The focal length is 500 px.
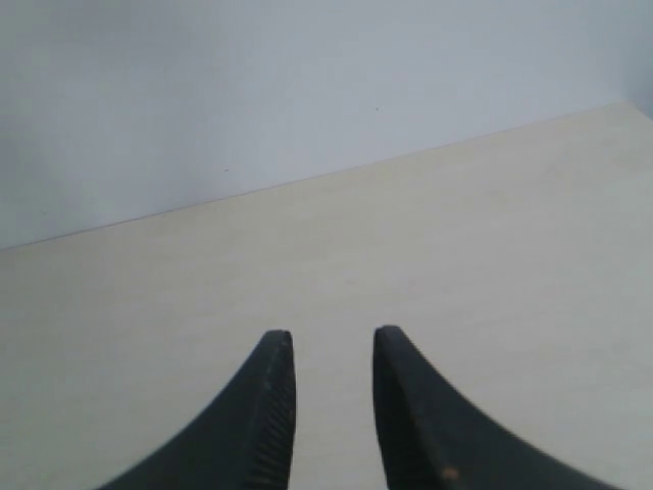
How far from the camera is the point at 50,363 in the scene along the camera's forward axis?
1.747 feet

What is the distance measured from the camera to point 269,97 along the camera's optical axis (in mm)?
588

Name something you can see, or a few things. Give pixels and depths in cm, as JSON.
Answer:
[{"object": "white wall", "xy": [256, 83], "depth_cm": 57.4}]

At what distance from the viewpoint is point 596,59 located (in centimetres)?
61.5

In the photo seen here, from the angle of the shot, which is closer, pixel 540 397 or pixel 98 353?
pixel 540 397

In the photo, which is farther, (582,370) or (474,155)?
(474,155)

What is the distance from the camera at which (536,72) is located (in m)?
0.616

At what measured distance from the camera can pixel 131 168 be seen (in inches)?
24.88

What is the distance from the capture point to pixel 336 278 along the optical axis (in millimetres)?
546

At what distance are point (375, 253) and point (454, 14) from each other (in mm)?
273

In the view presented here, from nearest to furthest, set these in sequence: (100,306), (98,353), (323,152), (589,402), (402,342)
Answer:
(402,342)
(589,402)
(98,353)
(100,306)
(323,152)

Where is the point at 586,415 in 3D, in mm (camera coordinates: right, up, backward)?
(200, -146, -388)

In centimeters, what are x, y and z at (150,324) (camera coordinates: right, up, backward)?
(-18.9, -10.7, -54.8)

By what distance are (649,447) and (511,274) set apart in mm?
185

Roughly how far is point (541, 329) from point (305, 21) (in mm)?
382

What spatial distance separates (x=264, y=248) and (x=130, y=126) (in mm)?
212

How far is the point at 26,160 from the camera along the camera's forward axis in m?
0.605

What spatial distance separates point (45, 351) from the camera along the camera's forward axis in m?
0.546
